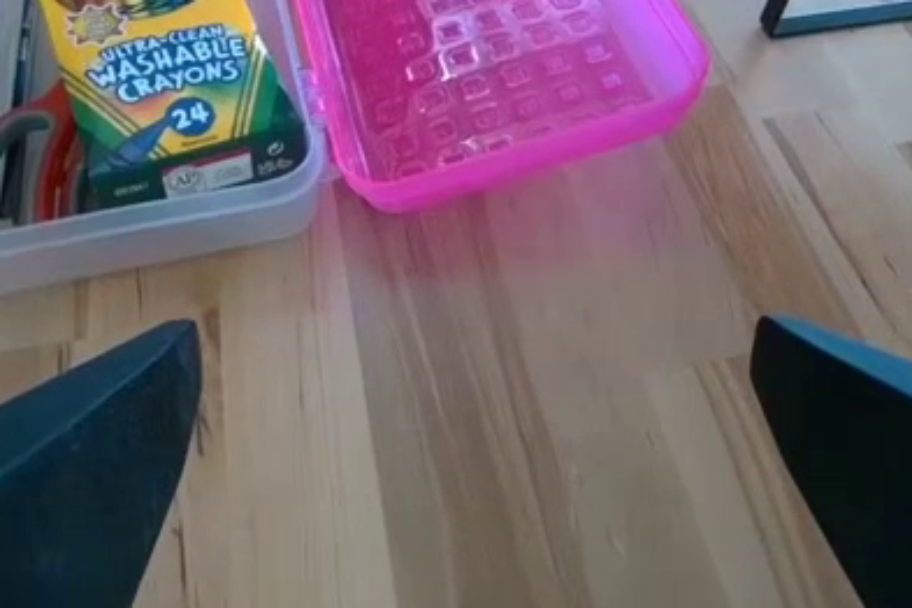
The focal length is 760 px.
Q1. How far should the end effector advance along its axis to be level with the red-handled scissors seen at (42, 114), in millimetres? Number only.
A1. 179

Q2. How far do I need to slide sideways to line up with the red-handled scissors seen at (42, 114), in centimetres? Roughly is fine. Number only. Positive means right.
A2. -15

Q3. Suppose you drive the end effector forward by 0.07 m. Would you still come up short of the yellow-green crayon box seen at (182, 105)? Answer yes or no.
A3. yes

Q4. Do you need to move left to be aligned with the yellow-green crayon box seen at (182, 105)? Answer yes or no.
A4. yes

